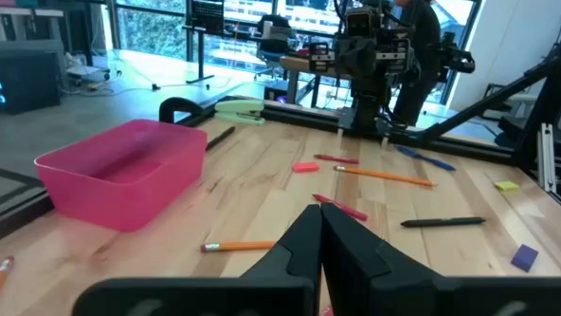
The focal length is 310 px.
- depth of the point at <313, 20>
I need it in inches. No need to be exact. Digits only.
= 160
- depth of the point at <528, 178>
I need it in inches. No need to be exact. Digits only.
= 25
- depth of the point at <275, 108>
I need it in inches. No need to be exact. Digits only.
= 32
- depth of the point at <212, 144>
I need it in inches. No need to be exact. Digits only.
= 23
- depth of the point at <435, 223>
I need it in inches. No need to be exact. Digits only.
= 17
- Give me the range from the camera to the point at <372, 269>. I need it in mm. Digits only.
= 60
